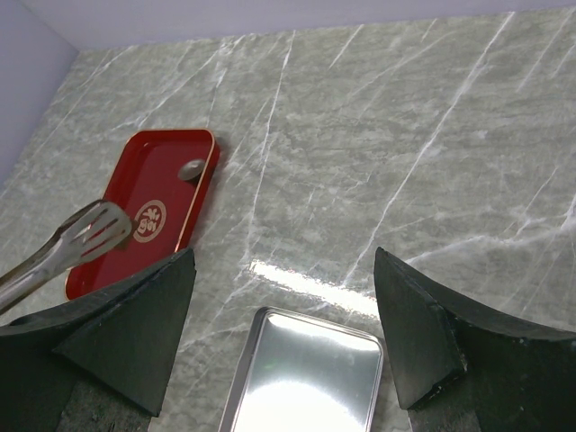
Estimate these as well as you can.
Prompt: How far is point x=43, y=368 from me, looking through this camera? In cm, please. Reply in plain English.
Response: The estimated depth of point x=43, y=368 from the camera is 6.1cm.

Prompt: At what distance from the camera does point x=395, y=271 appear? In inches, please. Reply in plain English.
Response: The distance between the lens and point x=395, y=271 is 4.5in.

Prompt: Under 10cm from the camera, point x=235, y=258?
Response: No.

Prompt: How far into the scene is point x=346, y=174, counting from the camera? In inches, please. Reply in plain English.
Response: The range from the camera to point x=346, y=174 is 13.4in.

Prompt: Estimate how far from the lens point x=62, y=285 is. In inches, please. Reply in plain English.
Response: Point x=62, y=285 has a depth from the camera of 18.5in.

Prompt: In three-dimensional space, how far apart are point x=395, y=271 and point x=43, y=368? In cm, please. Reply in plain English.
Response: Taking depth into account, point x=395, y=271 and point x=43, y=368 are 9.4cm apart.

